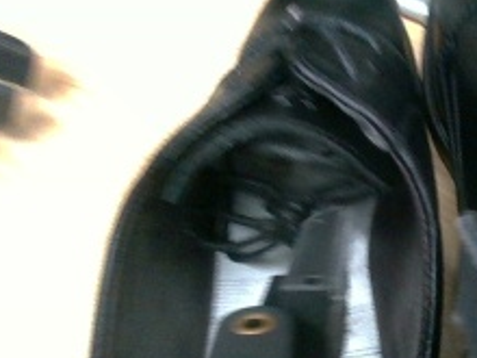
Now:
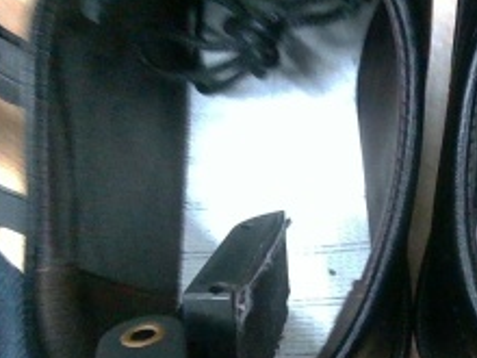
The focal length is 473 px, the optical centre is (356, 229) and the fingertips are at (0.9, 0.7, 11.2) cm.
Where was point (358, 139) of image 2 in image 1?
[371, 300]
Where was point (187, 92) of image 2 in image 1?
[216, 262]
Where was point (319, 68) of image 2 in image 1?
[336, 240]
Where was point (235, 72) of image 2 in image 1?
[268, 243]
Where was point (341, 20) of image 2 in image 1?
[361, 203]
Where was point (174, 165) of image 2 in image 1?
[201, 325]
